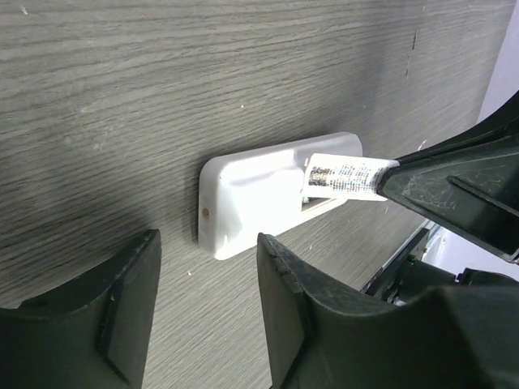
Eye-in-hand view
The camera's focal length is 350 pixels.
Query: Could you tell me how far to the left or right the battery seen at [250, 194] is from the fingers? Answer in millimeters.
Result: 20 mm to the right.
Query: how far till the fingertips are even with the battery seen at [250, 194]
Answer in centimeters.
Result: 2 cm.
